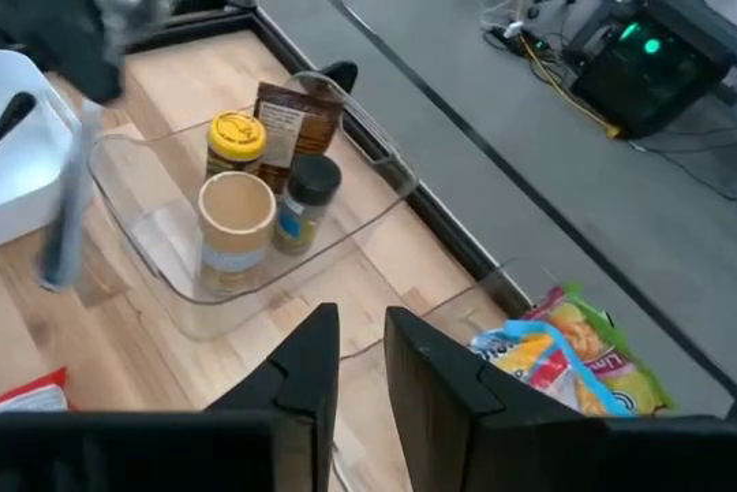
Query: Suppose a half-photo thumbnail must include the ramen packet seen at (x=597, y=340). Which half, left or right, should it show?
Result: right
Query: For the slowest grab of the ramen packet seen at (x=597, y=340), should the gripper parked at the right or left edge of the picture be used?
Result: left
